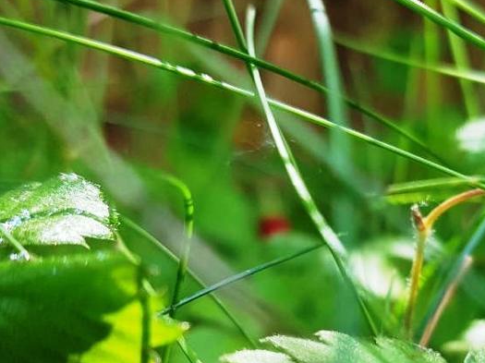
<question>Find the depth of the berry stem at pixel column 424, row 236. Tell me briefly.</question>
<answer>0.172 meters or so.</answer>
<question>i need the depth for the thin green grass blade at pixel column 304, row 188
Tell me briefly.</question>
<answer>Roughly 0.164 meters.</answer>
<question>What's the straight distance from the berry stem at pixel column 424, row 236 over to the thin green grass blade at pixel column 304, row 188? Tell me briefly.</question>
<answer>Close to 0.015 meters.</answer>
<question>From where this photo was taken, how far away is the spot at column 135, row 319? Tell me briefly.</question>
<answer>Depth: 0.146 meters.</answer>
<question>The spot at column 133, row 310 closer than 0.3 meters to the lens?</question>
<answer>Yes</answer>
<question>Estimate the real-world distance between the spot at column 135, row 319 and the spot at column 90, row 221. Tell me briefly.</question>
<answer>Close to 0.015 meters.</answer>
